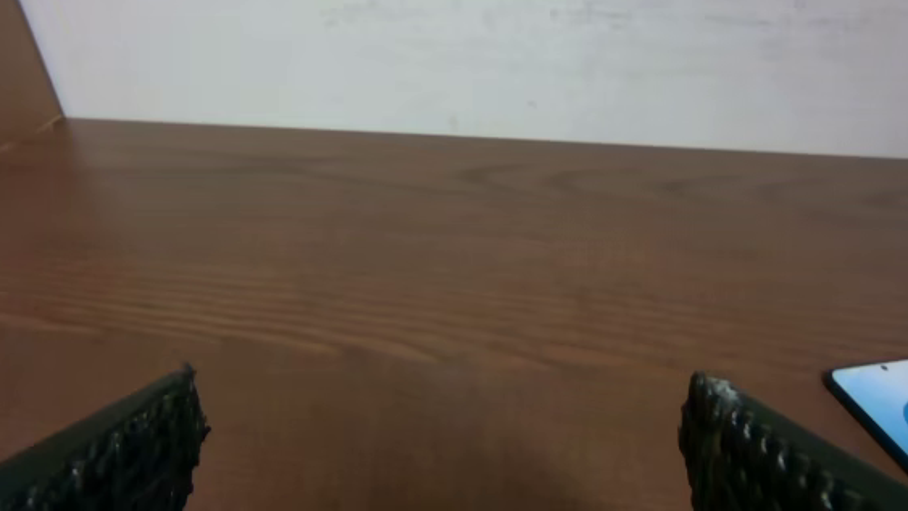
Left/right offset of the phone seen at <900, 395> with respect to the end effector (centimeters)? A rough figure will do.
25 cm to the right
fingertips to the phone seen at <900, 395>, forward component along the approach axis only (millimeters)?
roughly 148 mm
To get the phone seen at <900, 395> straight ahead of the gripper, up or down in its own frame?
down
